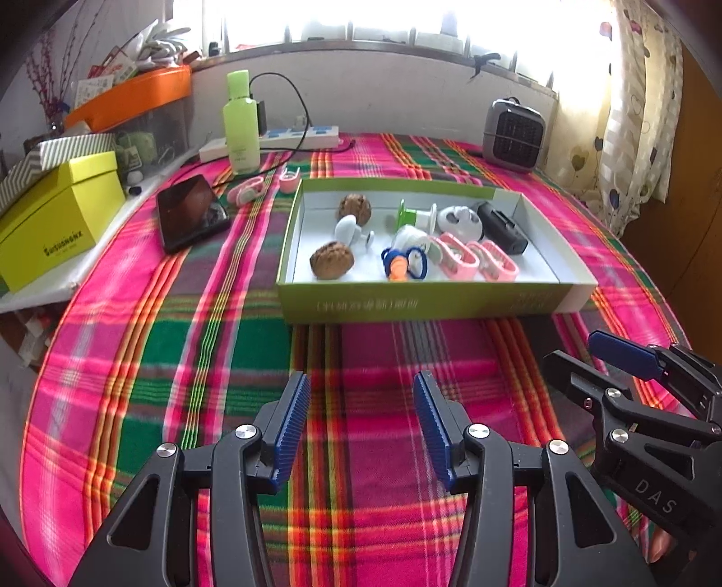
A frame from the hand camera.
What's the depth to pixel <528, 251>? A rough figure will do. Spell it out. Twenty-four centimetres.
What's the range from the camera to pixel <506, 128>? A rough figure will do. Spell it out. Thirty-six centimetres.
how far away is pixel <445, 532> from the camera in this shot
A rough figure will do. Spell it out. Nine centimetres.
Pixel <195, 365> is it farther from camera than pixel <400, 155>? No.
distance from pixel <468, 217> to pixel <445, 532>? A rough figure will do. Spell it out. Twenty-four centimetres.
